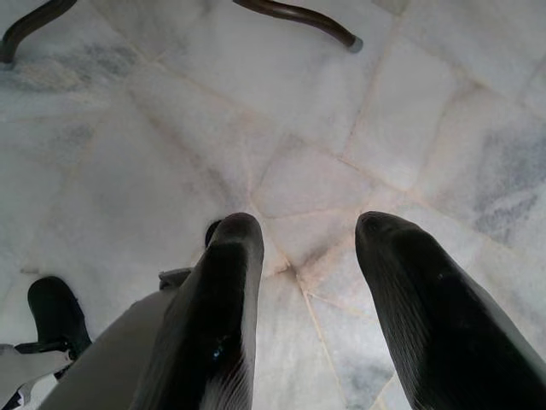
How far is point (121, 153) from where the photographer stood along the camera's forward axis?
0.627 metres

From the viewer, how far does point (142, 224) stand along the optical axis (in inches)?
24.53

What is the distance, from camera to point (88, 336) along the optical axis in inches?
23.83

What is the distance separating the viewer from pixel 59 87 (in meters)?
0.626

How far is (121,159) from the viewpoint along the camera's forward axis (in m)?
0.626

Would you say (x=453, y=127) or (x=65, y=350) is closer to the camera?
(x=65, y=350)

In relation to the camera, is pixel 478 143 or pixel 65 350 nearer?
pixel 65 350

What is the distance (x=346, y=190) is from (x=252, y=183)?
17.8cm

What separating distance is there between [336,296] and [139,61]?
57.5 centimetres

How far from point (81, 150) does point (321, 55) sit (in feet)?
1.586

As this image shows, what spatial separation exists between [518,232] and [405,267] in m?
0.744

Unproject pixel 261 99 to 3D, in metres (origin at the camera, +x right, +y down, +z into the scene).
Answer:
(-0.025, -0.190, 0.643)

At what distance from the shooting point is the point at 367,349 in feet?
2.081

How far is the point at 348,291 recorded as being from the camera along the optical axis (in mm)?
637

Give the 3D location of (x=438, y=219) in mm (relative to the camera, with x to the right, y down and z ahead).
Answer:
(314, 37, 651)

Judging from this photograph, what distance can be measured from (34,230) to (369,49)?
71.2 centimetres

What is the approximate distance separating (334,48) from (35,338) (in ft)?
2.522

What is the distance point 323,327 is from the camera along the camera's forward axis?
63.2cm

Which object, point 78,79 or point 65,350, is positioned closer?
point 65,350

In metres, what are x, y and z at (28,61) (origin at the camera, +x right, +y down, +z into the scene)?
(-0.456, -0.257, 0.625)

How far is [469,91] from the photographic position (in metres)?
0.663
